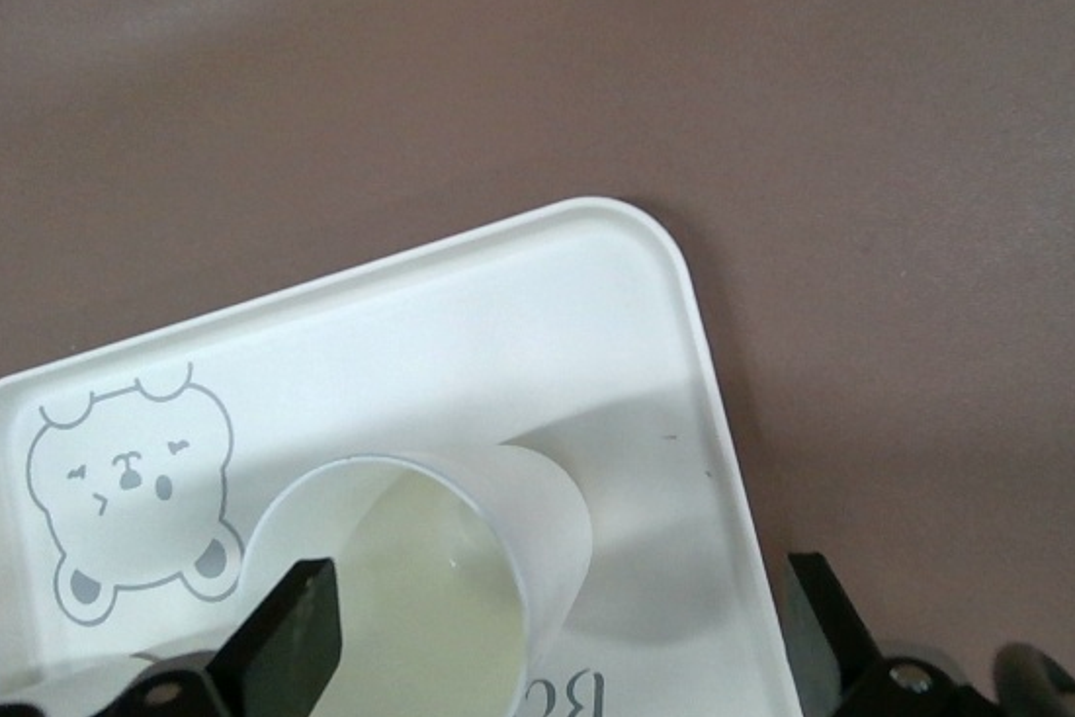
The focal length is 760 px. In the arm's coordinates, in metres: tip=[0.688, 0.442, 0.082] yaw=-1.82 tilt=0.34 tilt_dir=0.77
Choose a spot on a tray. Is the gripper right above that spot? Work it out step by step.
Tray: at (542, 329)
Where the gripper would land: (646, 495)
Offset right in the image ≈ -0.034 m
Offset up in the image ≈ 0.053 m
Image right, in the arm's axes = (cos(yaw), sin(yaw)) = (cos(-1.82), sin(-1.82)) = (-0.247, -0.969)
Image up, in the arm's axes = (-sin(yaw), cos(yaw)) = (0.969, -0.247)
Move = offset right × image right + offset up × image up = -0.034 × (-0.247, -0.969) + 0.053 × (0.969, -0.247) = (0.060, 0.020) m
Goal = tip + move = (0.688, 0.442) + (0.060, 0.020) = (0.748, 0.462) m
Length of the move = √(0.060² + 0.020²) = 0.063 m
Lined up (within 0.02 m)? 0.063 ≥ 0.02, so no
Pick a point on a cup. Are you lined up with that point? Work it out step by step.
Cup: at (460, 548)
Where the gripper would land: (646, 495)
Offset right in the image ≈ -0.060 m
Offset up in the image ≈ -0.018 m
Image right, in the arm's axes = (cos(yaw), sin(yaw)) = (cos(-1.82), sin(-1.82)) = (-0.247, -0.969)
Image up, in the arm's axes = (-sin(yaw), cos(yaw)) = (0.969, -0.247)
Move = offset right × image right + offset up × image up = -0.060 × (-0.247, -0.969) + (-0.018) × (0.969, -0.247) = (-0.003, 0.063) m
Goal = tip + move = (0.688, 0.442) + (-0.003, 0.063) = (0.685, 0.505) m
Length of the move = √((-0.003)² + 0.063²) = 0.063 m
Lined up (within 0.02 m)? 0.063 ≥ 0.02, so no
